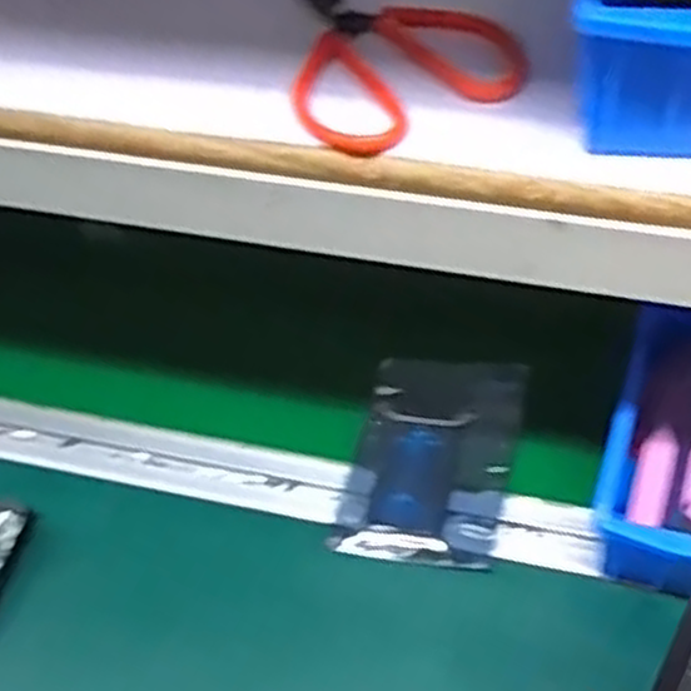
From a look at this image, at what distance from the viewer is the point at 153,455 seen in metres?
0.606

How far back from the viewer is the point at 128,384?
2.919ft

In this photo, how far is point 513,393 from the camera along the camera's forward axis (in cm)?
60.6

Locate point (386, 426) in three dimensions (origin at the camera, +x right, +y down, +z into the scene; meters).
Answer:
(0.025, 0.050, 0.589)

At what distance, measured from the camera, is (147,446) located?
0.618 metres

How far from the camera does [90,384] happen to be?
873 millimetres

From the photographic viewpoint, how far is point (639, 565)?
0.505m

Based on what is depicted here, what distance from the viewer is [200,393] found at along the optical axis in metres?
0.910

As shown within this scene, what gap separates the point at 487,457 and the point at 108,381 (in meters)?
0.424

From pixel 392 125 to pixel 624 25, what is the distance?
0.102m

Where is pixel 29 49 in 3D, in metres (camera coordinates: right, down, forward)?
(-0.175, -0.163, 0.593)

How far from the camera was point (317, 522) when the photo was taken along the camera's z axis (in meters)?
0.546

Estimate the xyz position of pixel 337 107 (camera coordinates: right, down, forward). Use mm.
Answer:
(-2, -97, 422)

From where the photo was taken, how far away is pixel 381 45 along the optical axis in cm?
45.9

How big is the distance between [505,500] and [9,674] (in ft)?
0.933
